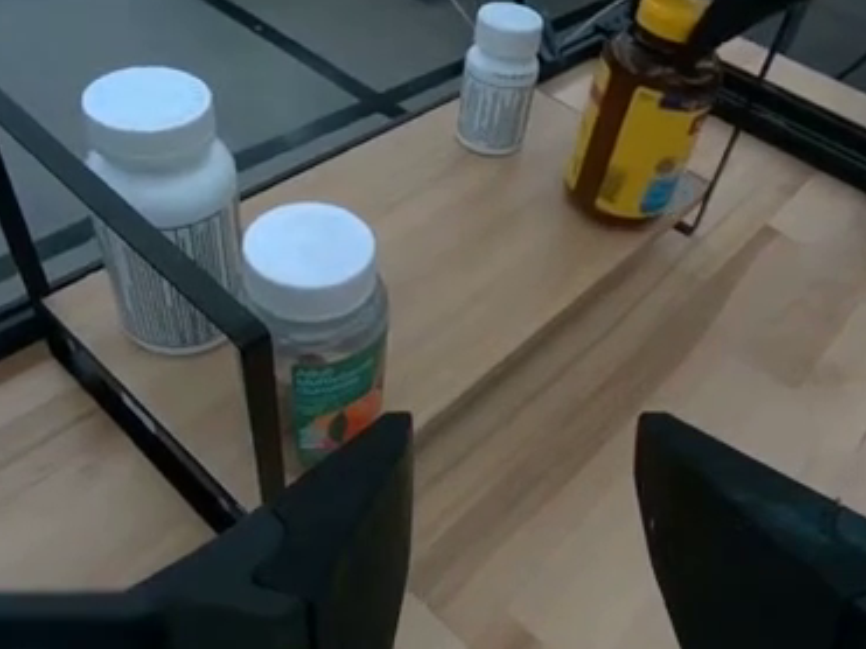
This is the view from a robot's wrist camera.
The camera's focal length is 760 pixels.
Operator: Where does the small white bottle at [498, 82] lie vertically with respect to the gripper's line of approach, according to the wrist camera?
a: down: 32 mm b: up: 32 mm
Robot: b
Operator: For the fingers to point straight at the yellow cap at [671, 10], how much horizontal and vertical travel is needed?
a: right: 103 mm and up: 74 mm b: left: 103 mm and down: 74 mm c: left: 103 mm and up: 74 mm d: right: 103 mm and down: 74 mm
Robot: a
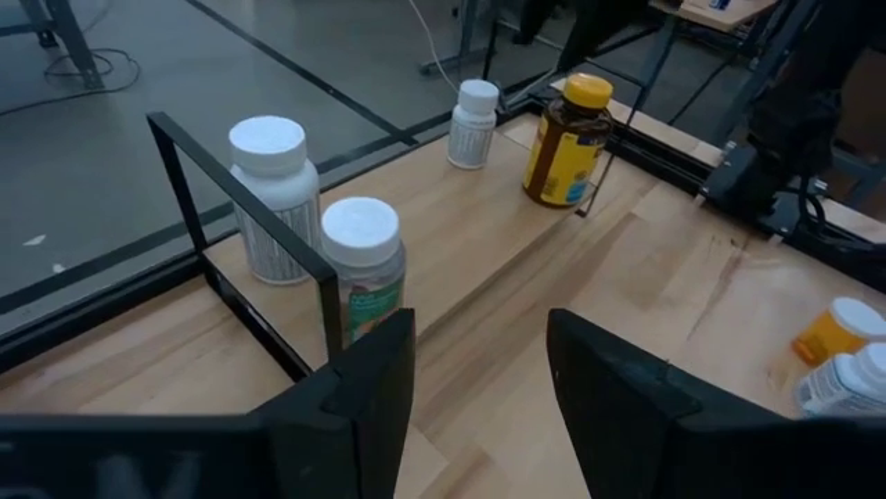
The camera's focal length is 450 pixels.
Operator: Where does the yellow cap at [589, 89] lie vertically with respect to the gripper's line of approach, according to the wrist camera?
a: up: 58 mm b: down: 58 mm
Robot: a
